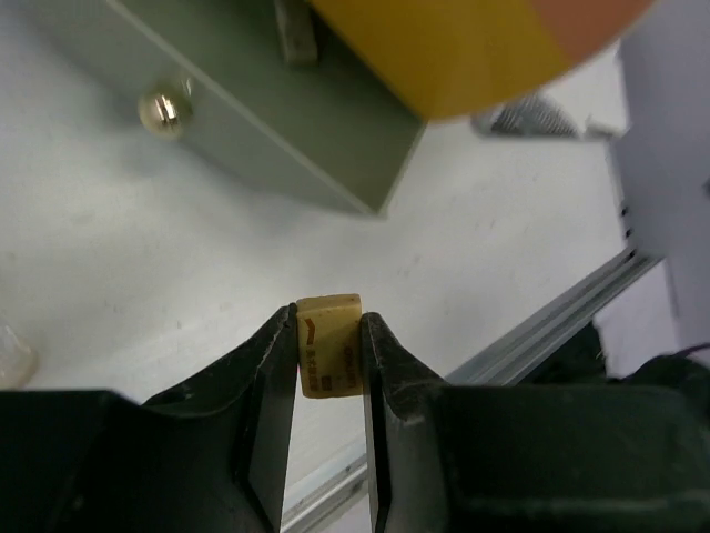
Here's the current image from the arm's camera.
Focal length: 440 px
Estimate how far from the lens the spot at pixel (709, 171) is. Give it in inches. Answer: Roughly 20.0 in.
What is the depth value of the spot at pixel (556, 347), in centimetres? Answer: Roughly 46.8 cm.
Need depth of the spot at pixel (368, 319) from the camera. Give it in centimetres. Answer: Roughly 13.2 cm.
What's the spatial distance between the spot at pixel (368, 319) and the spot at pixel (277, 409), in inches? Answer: Roughly 1.6 in.
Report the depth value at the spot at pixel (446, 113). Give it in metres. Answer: Roughly 0.230 m.
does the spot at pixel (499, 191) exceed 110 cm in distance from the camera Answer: No.
